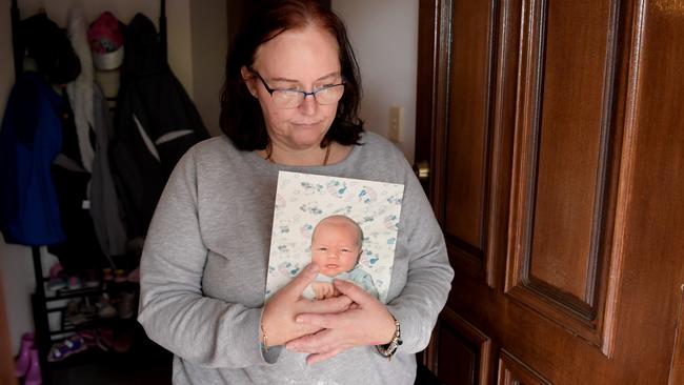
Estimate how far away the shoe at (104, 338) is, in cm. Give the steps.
Edge pixels: (104, 327), (104, 351)
Physical size across the view ≈ 11.3 cm
Apparent size = 351 - 327 = 24 px
Focal length ≈ 530 px
Depth = focal length × physical size / apparent size = 530 × 11.3 / 24 = 249.5 cm
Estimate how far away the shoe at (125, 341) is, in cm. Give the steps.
Edge pixels: (123, 327), (123, 353)
Physical size across the view ≈ 12.3 cm
Apparent size = 353 - 327 = 26 px
Depth = focal length × physical size / apparent size = 530 × 12.3 / 26 = 250.7 cm
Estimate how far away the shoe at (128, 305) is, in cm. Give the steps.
Edge pixels: (128, 292), (126, 319)
Physical size across the view ≈ 12.9 cm
Apparent size = √((128 - 126)² + (319 - 292)²) = 27 px
Depth = focal length × physical size / apparent size = 530 × 12.9 / 27 = 253.2 cm
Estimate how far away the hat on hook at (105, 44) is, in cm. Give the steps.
Edge pixels: (103, 12), (111, 70)
Physical size across the view ≈ 27.2 cm
Apparent size = √((111 - 103)² + (70 - 12)²) = 59 px
Depth = focal length × physical size / apparent size = 530 × 27.2 / 59 = 244.3 cm
